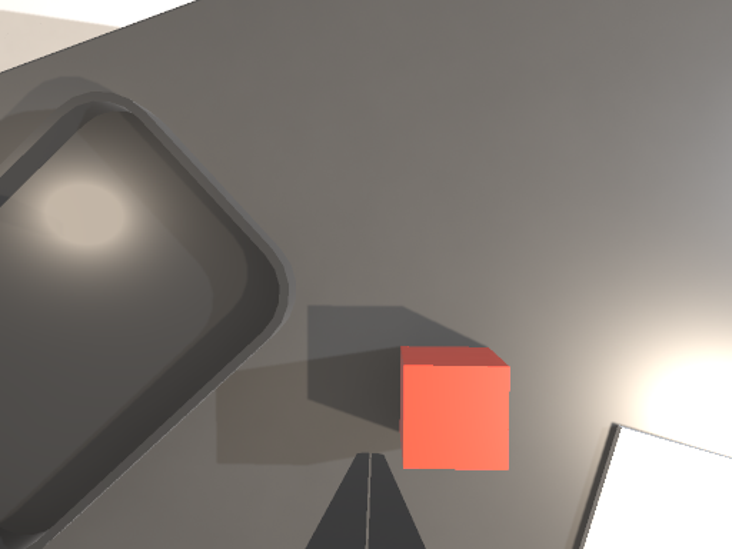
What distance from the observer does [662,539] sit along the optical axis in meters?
0.24

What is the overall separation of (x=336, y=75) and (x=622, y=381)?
0.635 feet

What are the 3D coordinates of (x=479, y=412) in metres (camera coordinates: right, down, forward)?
(0.044, 0.054, 0.204)

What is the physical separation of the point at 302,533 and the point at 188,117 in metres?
0.20

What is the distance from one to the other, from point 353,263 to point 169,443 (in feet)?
0.41

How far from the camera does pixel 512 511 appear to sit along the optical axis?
246 mm

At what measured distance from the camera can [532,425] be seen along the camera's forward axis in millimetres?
244

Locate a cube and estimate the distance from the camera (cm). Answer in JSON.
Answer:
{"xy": [453, 408], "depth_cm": 20.4}

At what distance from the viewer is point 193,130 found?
24.3 cm

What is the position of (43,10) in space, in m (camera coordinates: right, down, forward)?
(-0.696, -0.570, 1.127)

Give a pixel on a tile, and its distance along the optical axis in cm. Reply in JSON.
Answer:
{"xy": [661, 496], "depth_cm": 24.0}

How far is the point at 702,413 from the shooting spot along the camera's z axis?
24.1 cm

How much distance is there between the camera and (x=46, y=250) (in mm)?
245

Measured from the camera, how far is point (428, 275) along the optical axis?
0.24 m

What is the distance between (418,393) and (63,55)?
22.4 centimetres

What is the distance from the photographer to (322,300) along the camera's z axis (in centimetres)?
24.5
